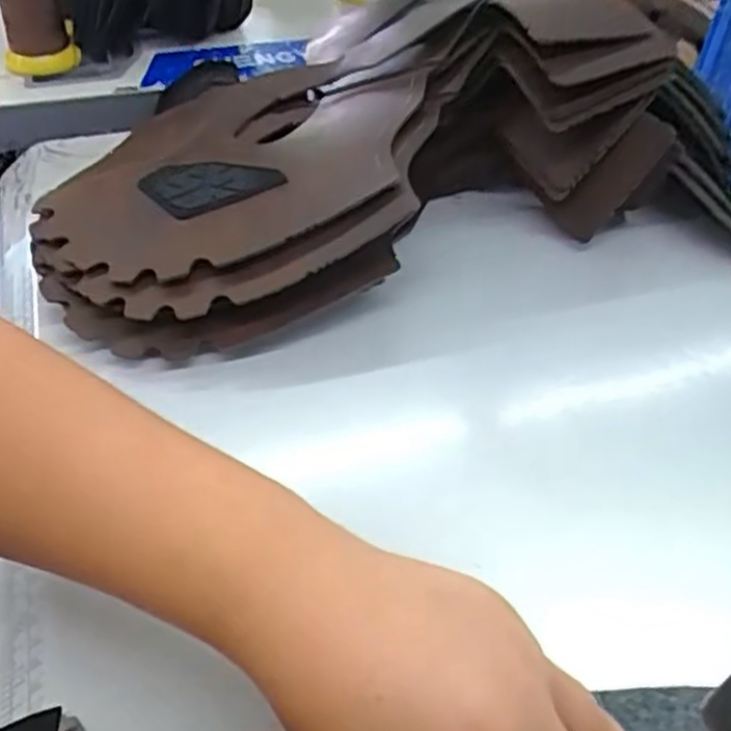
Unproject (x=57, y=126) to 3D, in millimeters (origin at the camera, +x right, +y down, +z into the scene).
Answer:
(-238, -184, 583)

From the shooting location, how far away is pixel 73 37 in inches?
25.29

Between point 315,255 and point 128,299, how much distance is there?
101mm

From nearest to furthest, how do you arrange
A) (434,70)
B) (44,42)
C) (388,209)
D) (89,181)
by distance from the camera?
(388,209) < (89,181) < (434,70) < (44,42)

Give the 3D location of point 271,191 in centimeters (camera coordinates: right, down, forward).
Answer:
(-5.3, -9.7, 42.7)

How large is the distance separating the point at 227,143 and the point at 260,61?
219mm

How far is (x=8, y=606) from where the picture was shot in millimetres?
317

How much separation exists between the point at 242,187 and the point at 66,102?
24.4 centimetres

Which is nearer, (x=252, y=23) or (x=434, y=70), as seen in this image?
(x=434, y=70)

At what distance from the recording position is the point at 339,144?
1.508 feet

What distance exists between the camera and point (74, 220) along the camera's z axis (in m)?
0.427

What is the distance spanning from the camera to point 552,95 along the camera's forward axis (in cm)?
45.5

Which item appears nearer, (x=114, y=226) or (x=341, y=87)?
(x=114, y=226)

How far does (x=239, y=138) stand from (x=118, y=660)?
0.320m

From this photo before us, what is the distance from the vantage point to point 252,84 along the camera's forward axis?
0.521 metres

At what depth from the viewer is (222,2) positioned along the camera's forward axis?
0.704 metres

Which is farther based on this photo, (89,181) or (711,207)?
(711,207)

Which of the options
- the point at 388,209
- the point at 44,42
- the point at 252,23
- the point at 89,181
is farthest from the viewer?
the point at 252,23

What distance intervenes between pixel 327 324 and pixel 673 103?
25.4cm

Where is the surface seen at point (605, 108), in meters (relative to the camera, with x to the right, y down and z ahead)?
(0.141, -0.151, 0.464)

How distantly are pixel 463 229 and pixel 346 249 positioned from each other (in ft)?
0.446

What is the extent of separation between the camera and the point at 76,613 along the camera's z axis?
0.297 metres

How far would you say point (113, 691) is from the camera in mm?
278
